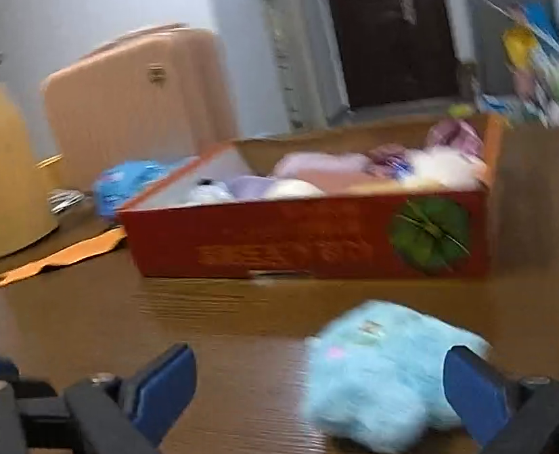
Query: Of pixel (550, 24) and pixel (181, 381), which has the smaller depth?
1. pixel (181, 381)
2. pixel (550, 24)
Result: 1
Query: Using depth, how far is pixel (550, 24) from pixel (320, 148)?
1. 252.5 centimetres
2. 60.9 centimetres
3. 514.1 centimetres
4. 124.0 centimetres
Result: 1
Query: Depth estimate for pixel (260, 52), please.
1. 161.1 centimetres
2. 335.2 centimetres
Result: 2
